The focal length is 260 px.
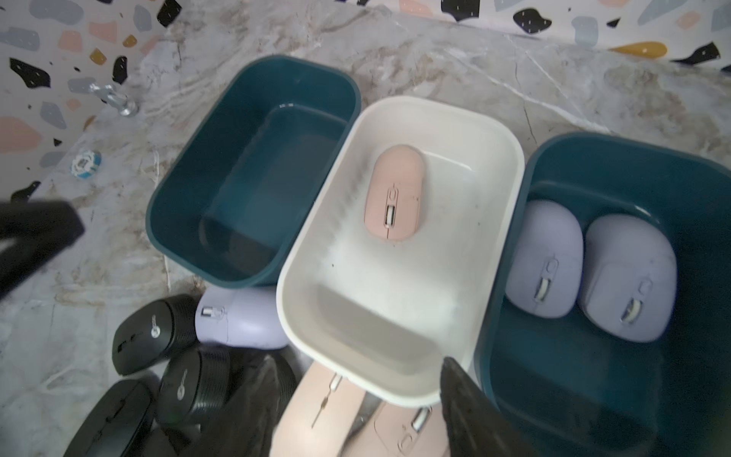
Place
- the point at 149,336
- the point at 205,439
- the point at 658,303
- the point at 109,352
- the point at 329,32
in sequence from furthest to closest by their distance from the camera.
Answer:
1. the point at 329,32
2. the point at 109,352
3. the point at 149,336
4. the point at 658,303
5. the point at 205,439

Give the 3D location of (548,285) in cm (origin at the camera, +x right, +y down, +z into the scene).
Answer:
(16.3, 4.6, 22.0)

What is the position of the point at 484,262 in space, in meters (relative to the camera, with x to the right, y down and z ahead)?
(0.107, 0.028, 0.219)

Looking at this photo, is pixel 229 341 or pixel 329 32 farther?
pixel 329 32

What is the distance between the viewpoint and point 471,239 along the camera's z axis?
26.9 centimetres

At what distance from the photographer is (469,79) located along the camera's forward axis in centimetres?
33.6

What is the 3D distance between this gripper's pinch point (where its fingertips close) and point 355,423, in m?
0.181

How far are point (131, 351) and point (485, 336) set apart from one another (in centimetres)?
33.3

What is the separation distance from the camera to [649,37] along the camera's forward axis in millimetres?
317

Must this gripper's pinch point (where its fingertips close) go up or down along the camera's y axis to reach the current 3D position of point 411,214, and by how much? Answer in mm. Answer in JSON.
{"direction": "up", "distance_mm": 63}

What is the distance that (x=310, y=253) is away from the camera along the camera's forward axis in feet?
0.804

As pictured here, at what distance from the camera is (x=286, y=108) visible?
1.161 ft

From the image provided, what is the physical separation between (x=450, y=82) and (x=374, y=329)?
30.6cm

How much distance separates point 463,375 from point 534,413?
204mm

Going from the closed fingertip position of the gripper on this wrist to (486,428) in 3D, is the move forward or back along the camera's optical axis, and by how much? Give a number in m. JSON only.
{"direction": "back", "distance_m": 0.031}

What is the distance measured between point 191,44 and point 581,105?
58.7cm

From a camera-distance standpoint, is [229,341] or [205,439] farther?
[229,341]

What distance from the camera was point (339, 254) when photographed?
0.284m

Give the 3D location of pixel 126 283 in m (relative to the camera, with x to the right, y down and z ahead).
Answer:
(-0.285, 0.064, 0.312)

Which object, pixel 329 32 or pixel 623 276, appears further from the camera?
pixel 329 32

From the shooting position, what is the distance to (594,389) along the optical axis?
0.708 feet

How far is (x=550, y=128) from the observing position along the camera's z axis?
30.0cm

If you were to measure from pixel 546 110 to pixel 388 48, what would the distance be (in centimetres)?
22.3

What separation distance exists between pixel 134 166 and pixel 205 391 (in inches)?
12.79

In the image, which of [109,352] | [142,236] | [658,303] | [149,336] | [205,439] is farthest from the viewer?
[142,236]

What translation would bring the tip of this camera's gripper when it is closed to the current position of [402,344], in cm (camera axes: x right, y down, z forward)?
(4.1, 5.5, 15.2)

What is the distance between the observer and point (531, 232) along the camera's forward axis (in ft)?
0.761
